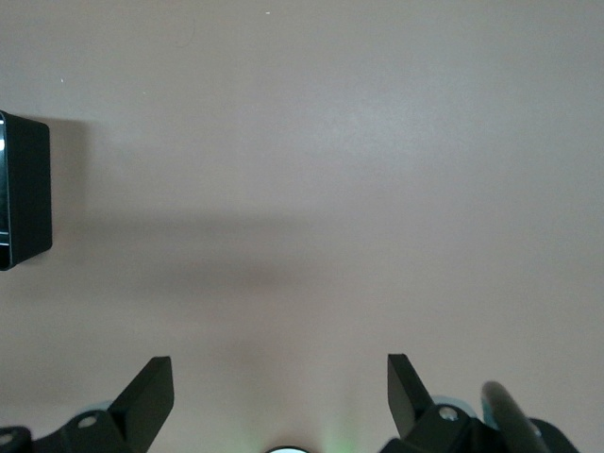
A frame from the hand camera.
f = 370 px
the surface at (583, 101) range from camera = 58.5 cm
camera depth of the surface at (377, 392) = 68.4 cm
3D distance between the surface at (501, 281) and the surface at (254, 282) = 43.7 cm
direct distance the surface at (377, 392)–the surface at (465, 81) = 56.8 cm
Euclidean distance the surface at (548, 28) to the surface at (575, 45) = 5.0 cm
